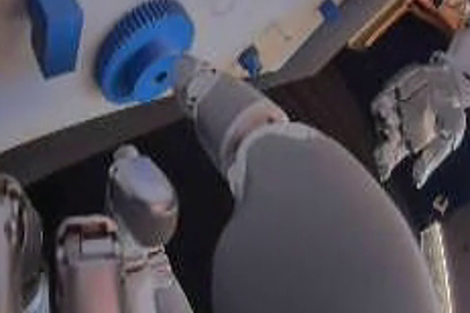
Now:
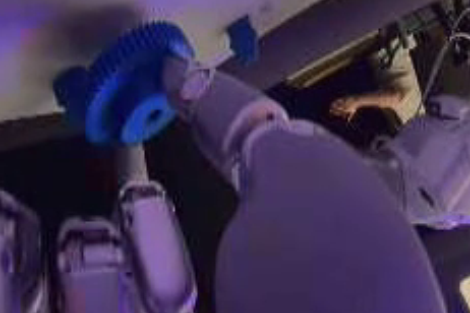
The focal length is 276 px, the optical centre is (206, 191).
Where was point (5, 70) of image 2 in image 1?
[227, 46]
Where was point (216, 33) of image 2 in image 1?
[312, 11]
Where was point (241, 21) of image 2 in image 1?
[327, 1]
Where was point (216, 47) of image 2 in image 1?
[312, 22]
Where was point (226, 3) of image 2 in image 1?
out of view
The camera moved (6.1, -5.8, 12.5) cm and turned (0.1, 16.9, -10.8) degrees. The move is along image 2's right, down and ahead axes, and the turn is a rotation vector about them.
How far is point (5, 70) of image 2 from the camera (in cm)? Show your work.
In image 1: (227, 46)
Lens distortion: too large to triangulate
Depth ~ 10.0 cm
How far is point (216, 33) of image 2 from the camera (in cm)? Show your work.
In image 1: (312, 11)
Lens distortion: too large to triangulate
Depth ~ 19.8 cm
